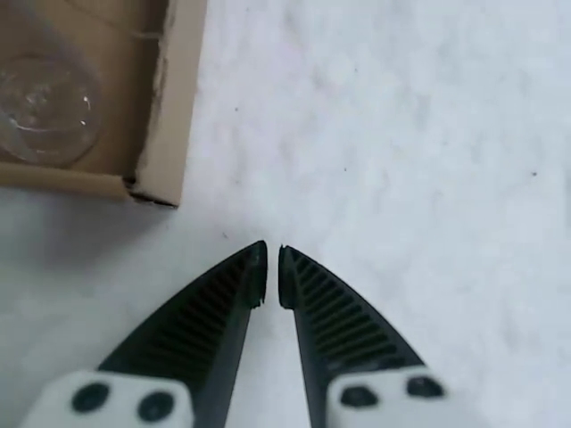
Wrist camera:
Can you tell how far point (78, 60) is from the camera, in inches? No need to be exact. Roughly 6 inches from the viewpoint.
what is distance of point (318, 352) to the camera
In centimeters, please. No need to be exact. It's about 9 centimeters away.
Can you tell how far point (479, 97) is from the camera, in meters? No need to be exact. It's roughly 0.17 meters from the lens.
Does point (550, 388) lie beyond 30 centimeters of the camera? No
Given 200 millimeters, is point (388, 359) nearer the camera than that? Yes
